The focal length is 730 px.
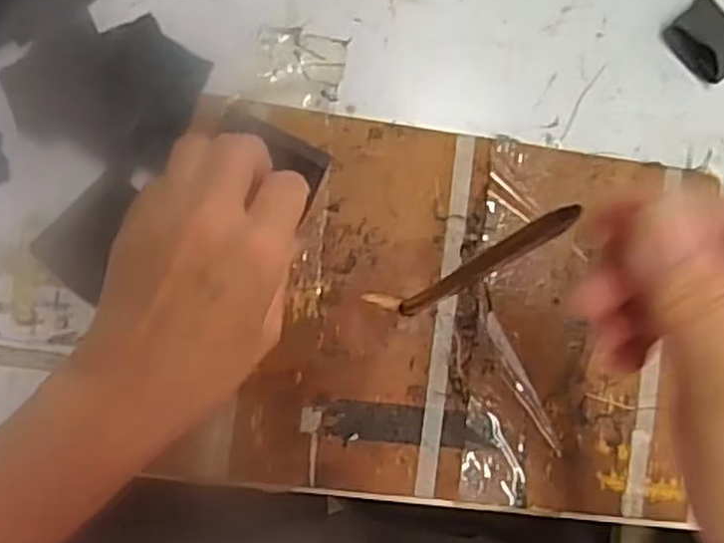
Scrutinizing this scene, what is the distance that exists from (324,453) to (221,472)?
0.156 feet

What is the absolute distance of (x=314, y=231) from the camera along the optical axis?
0.352 metres

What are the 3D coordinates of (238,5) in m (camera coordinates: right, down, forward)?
(-0.061, -0.131, 0.371)

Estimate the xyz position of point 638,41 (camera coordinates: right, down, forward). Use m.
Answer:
(0.147, -0.121, 0.384)

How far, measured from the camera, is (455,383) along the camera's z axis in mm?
351

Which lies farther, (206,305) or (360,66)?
(360,66)

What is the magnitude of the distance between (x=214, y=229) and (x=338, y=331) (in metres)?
0.095

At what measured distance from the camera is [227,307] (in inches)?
10.76

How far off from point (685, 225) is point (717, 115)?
0.816ft

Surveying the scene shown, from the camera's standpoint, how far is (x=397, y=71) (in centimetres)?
37.4

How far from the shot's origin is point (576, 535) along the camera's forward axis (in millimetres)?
404

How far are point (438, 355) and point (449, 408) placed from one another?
2.6 centimetres

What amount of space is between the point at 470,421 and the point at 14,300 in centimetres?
22.3

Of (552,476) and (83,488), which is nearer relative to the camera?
(83,488)

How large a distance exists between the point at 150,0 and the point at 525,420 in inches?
10.82

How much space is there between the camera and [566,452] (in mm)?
352

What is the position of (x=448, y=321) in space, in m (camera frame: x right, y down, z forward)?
(0.042, 0.025, 0.353)

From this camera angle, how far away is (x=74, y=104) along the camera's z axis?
1.161ft

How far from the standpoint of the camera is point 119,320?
0.275m

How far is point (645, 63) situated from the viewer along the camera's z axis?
0.384 m

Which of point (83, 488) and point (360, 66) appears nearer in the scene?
point (83, 488)
